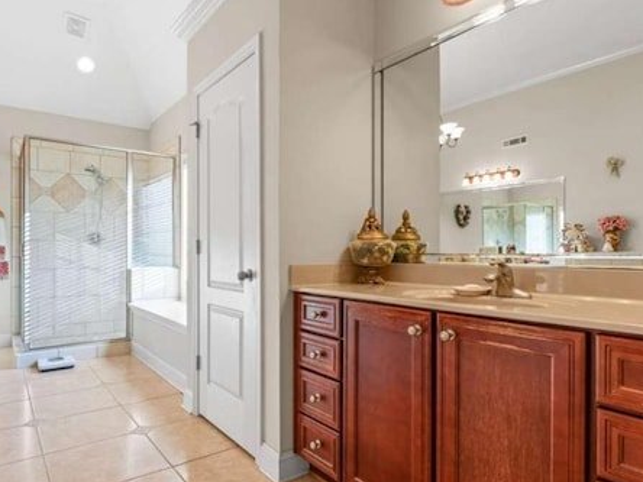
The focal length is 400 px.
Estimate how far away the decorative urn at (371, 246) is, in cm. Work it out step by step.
Edge pixels: (372, 209), (376, 284)
Physical span: about 37.0 cm
Span in pixels = sqrt((376 - 372)^2 + (284 - 209)^2) = 75 px
Distance = focal length * physical span / span in pixels = 400 * 37.0 / 75 = 197.3 cm
